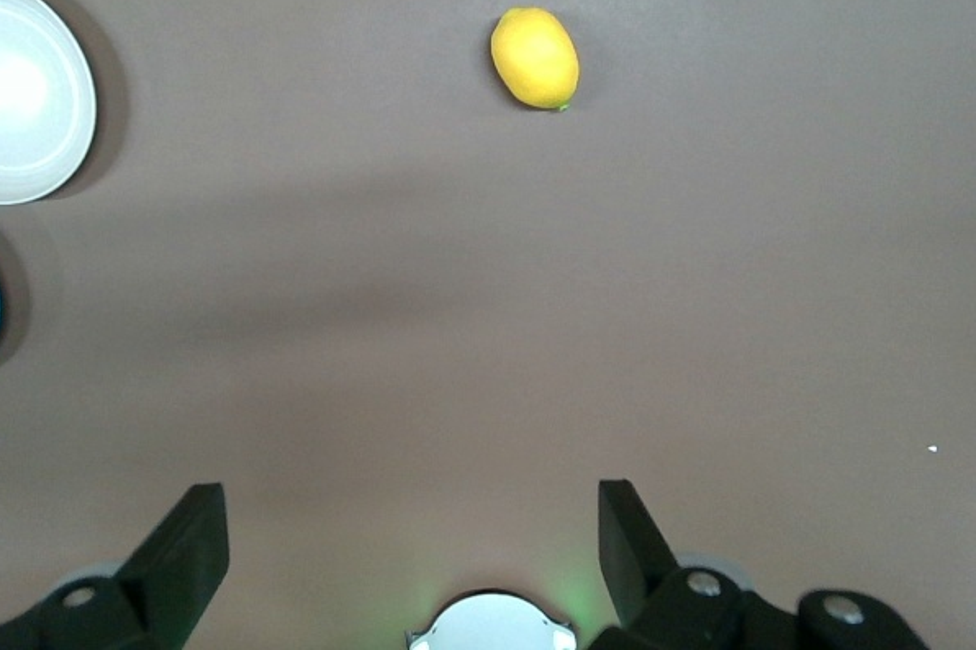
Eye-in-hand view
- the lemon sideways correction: Right 7.6 centimeters
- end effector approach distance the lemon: 36.1 centimeters
